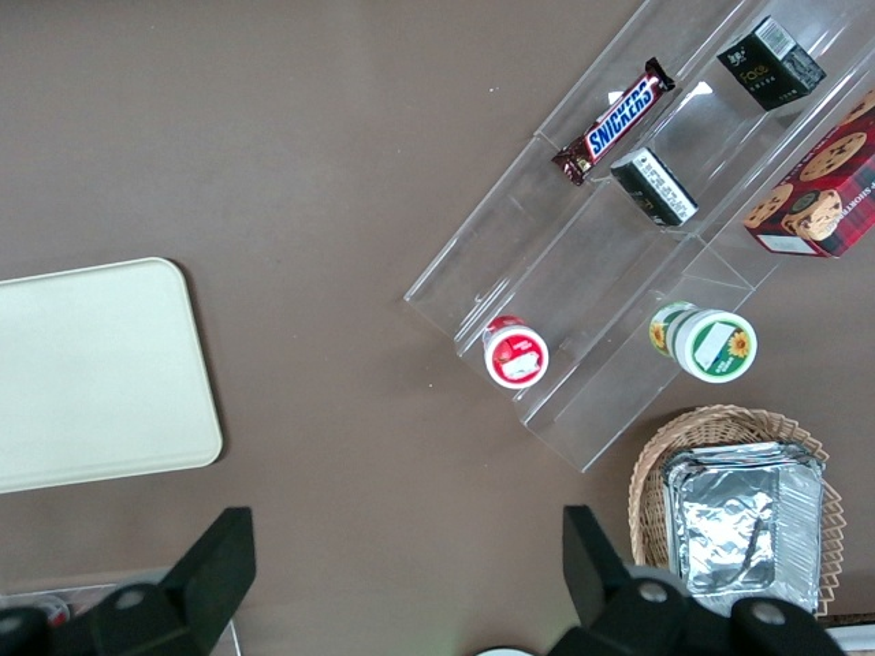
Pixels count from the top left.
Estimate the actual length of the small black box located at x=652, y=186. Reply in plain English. I make the small black box located at x=652, y=186 about 7.2 centimetres.
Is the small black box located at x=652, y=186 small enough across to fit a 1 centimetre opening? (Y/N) N
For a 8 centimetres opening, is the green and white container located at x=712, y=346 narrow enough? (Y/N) Y
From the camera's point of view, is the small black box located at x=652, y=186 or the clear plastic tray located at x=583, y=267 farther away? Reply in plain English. I'd go with the clear plastic tray.
